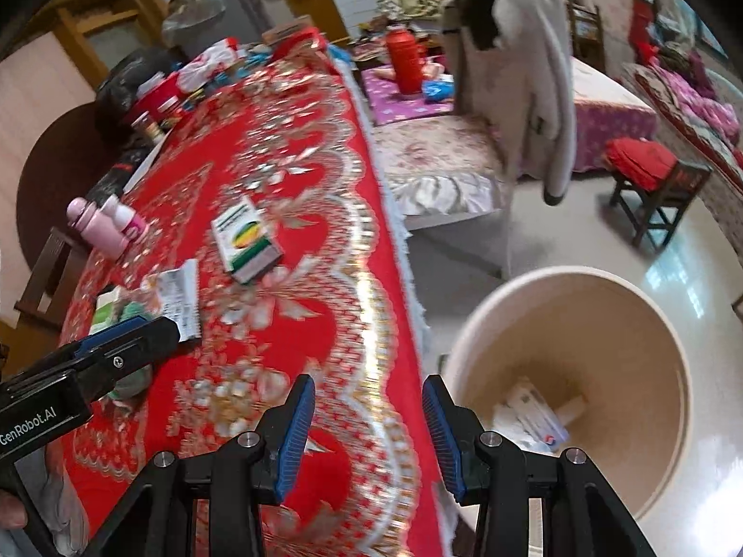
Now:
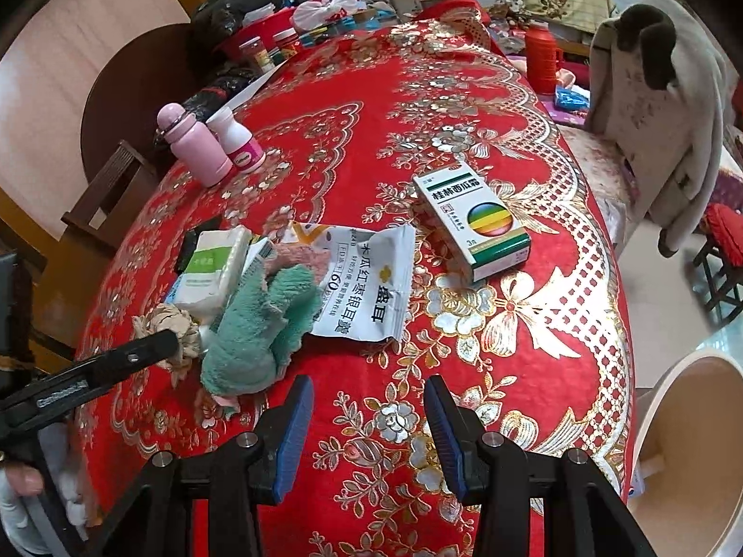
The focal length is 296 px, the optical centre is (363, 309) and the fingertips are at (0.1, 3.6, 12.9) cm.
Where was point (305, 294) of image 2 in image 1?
[141, 319]
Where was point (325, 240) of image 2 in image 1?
[160, 283]
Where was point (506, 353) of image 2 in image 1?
[264, 327]
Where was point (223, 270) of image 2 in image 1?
[108, 318]
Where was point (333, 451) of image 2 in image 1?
[175, 421]
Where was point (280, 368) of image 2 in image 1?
[146, 374]
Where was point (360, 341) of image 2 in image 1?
[178, 343]
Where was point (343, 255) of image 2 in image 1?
[171, 289]
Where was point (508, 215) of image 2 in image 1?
[257, 227]
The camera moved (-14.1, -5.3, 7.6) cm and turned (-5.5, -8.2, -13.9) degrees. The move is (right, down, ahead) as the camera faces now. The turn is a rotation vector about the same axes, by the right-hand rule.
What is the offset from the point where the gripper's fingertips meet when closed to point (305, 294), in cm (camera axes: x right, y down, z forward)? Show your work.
In image 1: (141, 319)
Lens distortion: too large to triangulate
Depth by eye ≈ 17.9 cm
Right of the camera = (x − centre x) × depth ÷ focal length = (305 − 363) × 17.9 ÷ 296 = -3.5 cm
Down from the camera = (y − centre y) × depth ÷ focal length = (294 − 309) × 17.9 ÷ 296 = -0.9 cm
Offset = (right, down, depth) − fingertips = (-3.5, -0.9, 17.9) − (0.1, 3.6, 12.9) = (-3.6, -4.5, 5.0) cm
Would the fingertips close on that exact spot? no
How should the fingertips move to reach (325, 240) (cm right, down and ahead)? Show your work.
In image 1: (160, 283)
Lens distortion: too large to triangulate
Depth by eye ≈ 22.0 cm
Right of the camera ≈ -2.9 cm
Down from the camera ≈ -5.3 cm
Offset = (right, down, depth) − fingertips = (-2.9, -5.3, 22.0) − (0.1, 3.6, 12.9) = (-3.0, -8.9, 9.1) cm
Would the fingertips close on that exact spot? no
